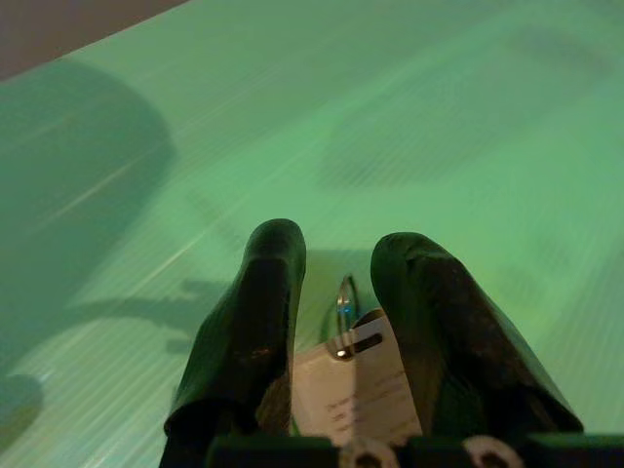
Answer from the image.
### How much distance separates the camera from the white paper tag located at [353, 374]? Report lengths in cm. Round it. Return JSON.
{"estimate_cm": 9}

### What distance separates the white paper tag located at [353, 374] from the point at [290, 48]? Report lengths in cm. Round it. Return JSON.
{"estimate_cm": 16}

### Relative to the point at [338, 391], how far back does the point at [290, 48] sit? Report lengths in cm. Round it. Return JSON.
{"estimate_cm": 10}

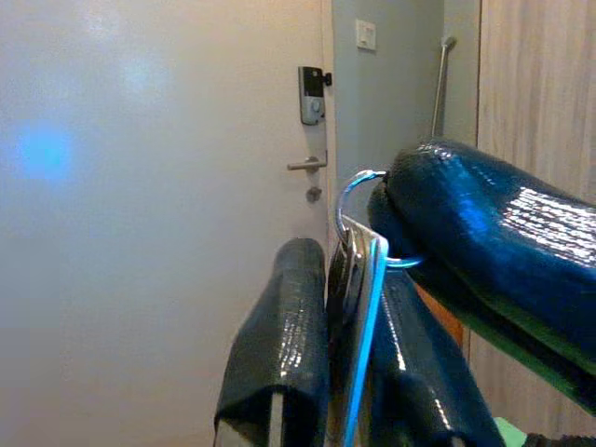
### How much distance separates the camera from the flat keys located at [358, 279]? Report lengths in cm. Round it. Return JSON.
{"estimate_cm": 7}

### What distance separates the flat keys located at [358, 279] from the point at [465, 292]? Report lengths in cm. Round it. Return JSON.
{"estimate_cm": 2}

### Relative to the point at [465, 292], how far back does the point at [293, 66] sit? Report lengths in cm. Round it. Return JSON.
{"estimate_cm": 83}

